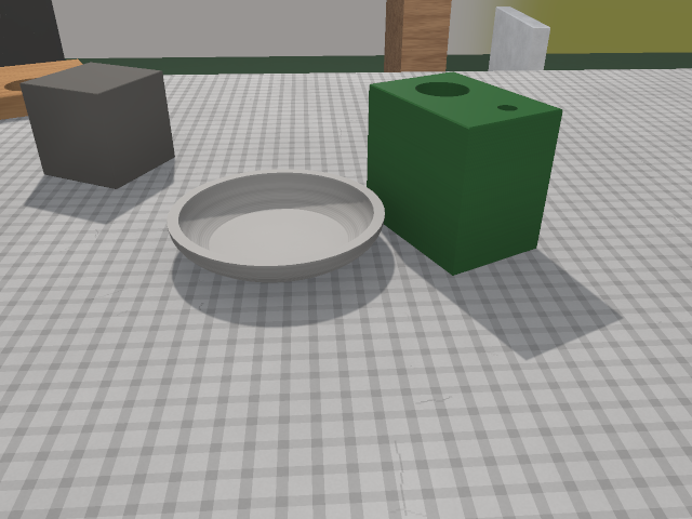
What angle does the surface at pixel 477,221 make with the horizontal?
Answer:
90 deg
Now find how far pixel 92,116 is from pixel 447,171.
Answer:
0.178 metres
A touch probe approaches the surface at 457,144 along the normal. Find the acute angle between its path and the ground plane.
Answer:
0 deg
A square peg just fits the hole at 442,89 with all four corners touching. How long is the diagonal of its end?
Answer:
0.023 metres
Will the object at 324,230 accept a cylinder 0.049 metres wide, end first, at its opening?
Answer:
yes
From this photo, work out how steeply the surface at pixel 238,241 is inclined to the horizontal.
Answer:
0 deg
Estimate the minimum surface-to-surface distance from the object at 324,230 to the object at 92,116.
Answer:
0.060 metres
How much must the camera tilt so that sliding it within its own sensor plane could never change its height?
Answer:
59 deg
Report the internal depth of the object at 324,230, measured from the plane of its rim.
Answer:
0.014 metres
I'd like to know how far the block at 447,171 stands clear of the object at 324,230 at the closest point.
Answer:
0.005 metres
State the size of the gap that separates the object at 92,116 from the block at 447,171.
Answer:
0.127 metres
